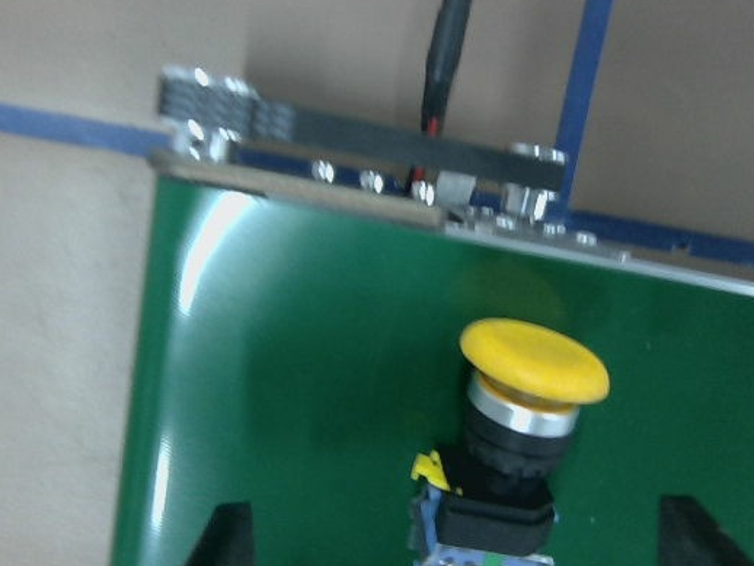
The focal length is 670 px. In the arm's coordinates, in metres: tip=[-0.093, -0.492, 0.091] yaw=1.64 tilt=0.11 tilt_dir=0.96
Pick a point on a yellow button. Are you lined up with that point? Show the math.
Yellow button: pixel (530, 358)
Going straight down, the gripper lands at: (433, 461)
Error right in the image ≈ 0.025 m
Error up in the image ≈ 0.030 m
Image right, in the arm's axes = (cos(yaw), sin(yaw)) = (cos(1.64), sin(1.64)) = (-0.069, 0.998)
Image up, in the arm's axes = (-sin(yaw), cos(yaw)) = (-0.998, -0.069)
Move = error right × image right + error up × image up = 0.025 × (-0.069, 0.998) + 0.030 × (-0.998, -0.069) = (-0.032, 0.023) m
Goal = tip + move = (-0.093, -0.492) + (-0.032, 0.023) = (-0.125, -0.469) m
Distance to move = √((-0.032)² + 0.023²) = 0.039 m
Lined up (within 0.02 m)? 0.039 ≥ 0.02, so no
